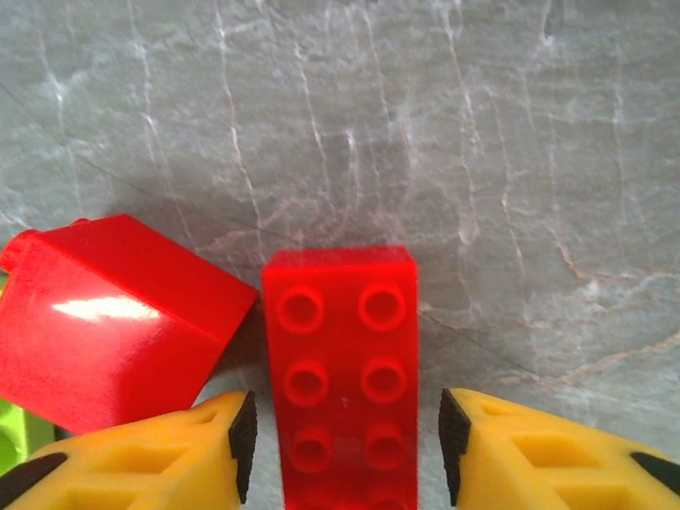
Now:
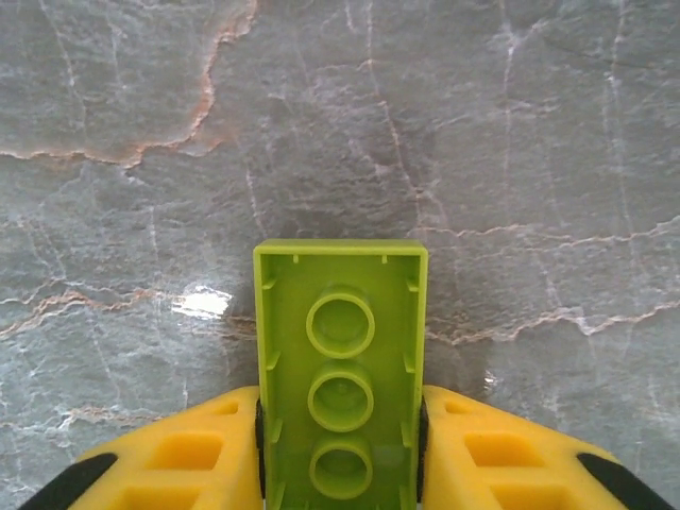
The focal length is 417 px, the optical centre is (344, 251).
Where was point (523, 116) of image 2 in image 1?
[82, 152]
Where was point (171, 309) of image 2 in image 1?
out of view
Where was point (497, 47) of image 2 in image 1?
[47, 94]
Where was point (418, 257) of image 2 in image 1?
moved
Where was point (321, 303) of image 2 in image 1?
moved
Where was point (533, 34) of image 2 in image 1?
[75, 82]
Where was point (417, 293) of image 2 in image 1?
moved
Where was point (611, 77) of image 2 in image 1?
[148, 117]
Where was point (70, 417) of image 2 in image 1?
out of view
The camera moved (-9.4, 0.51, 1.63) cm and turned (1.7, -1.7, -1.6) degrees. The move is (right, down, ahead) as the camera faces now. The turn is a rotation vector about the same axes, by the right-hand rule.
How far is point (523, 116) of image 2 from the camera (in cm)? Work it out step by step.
In image 1: (82, 152)
Lens distortion: small
With the camera's turn undone = (82, 152) rotated by (-1.7, 1.7, 1.6) degrees = (103, 160)
Disparity in x = 103 − 523 = -420 px
Pixels from centre = 103 − 344 = -241 px
Depth = (focal length × move right − pixels from centre × move ahead) / disparity = (417 × (-9.4) − (-241) × 1.63) / (-420) = (-3919.8 − (-392.83)) / (-420) = -3526.97 / (-420) = 8.4 cm
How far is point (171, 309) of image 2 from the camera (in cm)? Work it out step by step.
In image 1: out of view, so can't triangulate
Estimated depth ≈ 9.4 cm
